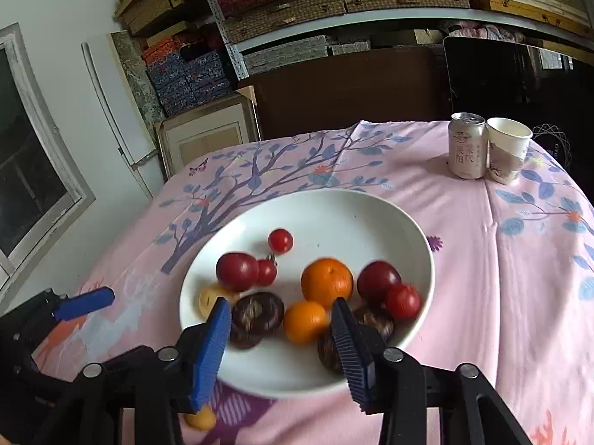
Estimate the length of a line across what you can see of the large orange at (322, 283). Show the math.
Real size ≈ 4.4 cm
Opposite edges: (303, 295), (349, 269)
Size in pixels = √((349 - 303)² + (295 - 269)²) = 53 px
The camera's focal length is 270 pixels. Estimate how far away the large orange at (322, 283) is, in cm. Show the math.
Depth = focal length · real size / size in pixels = 270 · 4.4 / 53 = 22.4 cm
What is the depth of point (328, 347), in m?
0.180
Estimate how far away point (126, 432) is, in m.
0.178
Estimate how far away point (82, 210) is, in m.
1.052
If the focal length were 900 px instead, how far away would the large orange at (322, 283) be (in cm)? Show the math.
Depth = focal length · real size / size in pixels = 900 · 4.4 / 53 = 74.7 cm
